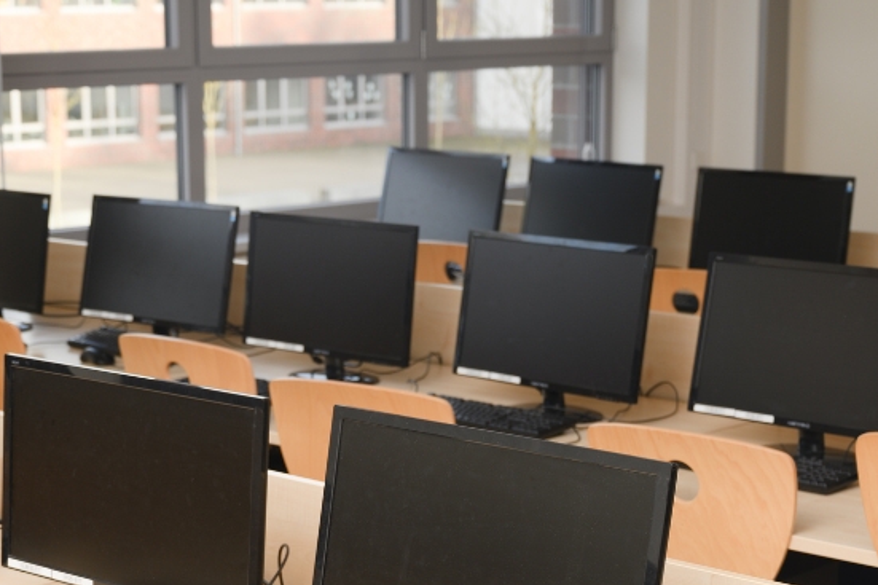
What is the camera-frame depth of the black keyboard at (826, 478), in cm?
354.1
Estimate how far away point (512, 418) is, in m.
4.094
